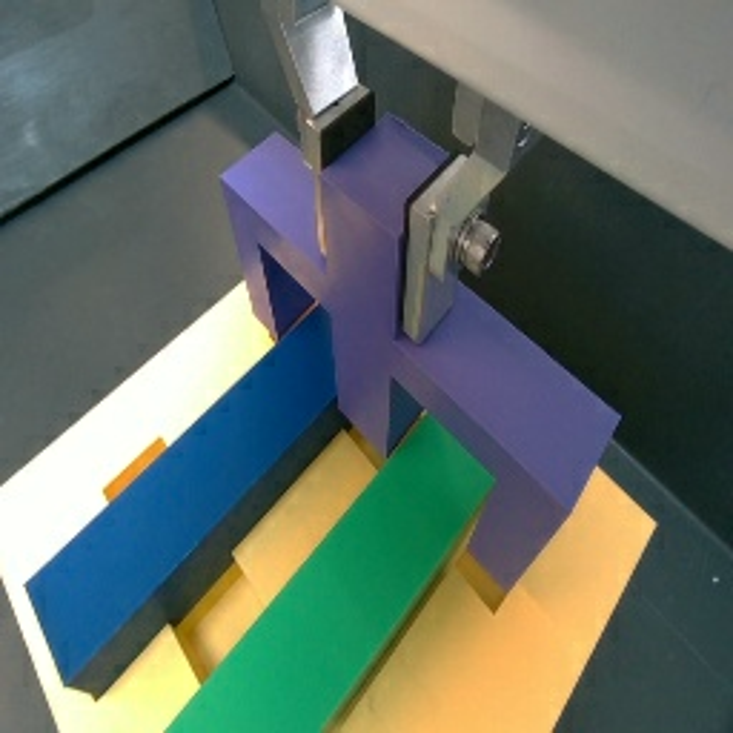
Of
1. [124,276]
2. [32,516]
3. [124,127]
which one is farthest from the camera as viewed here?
[124,127]

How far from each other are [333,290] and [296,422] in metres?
0.061

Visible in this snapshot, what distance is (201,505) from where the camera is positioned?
18.3 centimetres

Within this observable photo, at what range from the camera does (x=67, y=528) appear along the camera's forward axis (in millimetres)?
206

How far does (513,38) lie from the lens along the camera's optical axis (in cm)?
6.9

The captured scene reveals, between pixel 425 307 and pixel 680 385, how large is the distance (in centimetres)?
19.8

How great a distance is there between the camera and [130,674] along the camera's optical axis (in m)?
0.181

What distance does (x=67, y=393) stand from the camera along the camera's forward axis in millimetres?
299

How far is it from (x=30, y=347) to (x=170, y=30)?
262 mm

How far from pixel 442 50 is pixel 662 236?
0.206 metres

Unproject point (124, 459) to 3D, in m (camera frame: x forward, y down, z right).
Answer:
(0.221, 0.035, -0.116)

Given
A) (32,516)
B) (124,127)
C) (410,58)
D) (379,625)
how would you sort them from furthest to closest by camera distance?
(124,127) > (410,58) > (32,516) > (379,625)

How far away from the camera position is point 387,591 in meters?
0.169

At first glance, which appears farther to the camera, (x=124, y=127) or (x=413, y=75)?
(x=124, y=127)

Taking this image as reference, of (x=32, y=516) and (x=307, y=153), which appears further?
(x=32, y=516)

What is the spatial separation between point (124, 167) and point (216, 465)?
30.7cm

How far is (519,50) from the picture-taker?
0.069m

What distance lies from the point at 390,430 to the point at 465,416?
0.178 feet

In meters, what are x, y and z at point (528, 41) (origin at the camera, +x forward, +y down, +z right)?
(0.067, -0.037, 0.026)

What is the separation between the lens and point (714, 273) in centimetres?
21.7

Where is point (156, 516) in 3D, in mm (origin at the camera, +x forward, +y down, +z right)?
(181, 46, -82)

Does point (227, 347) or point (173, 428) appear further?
point (227, 347)

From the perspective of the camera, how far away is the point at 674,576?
0.815 feet
